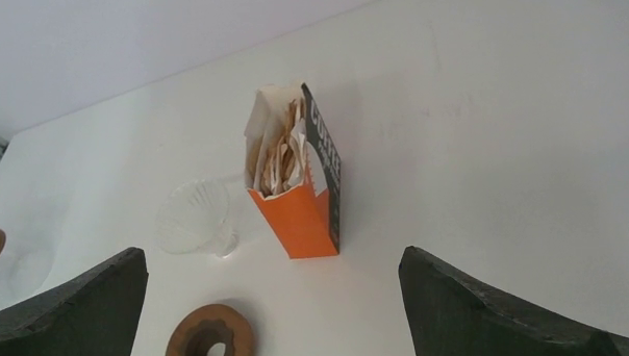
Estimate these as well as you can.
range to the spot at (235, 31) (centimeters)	75
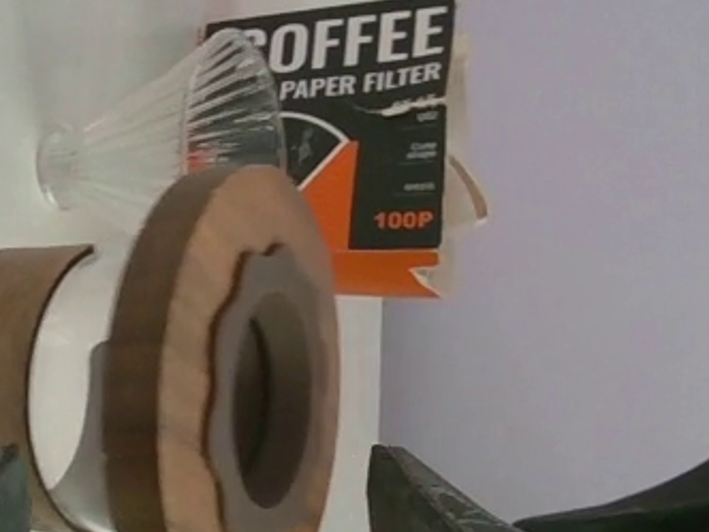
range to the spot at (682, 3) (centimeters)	85
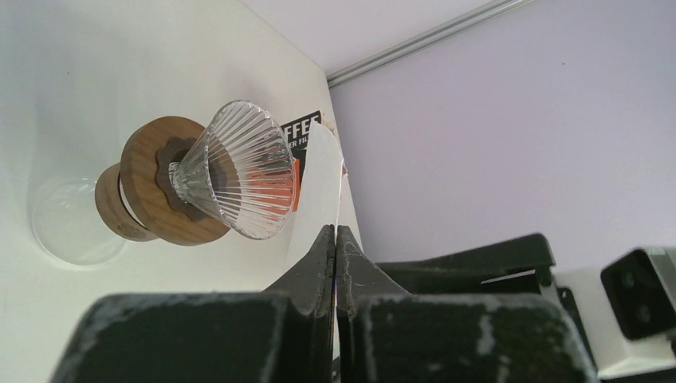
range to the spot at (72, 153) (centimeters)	32
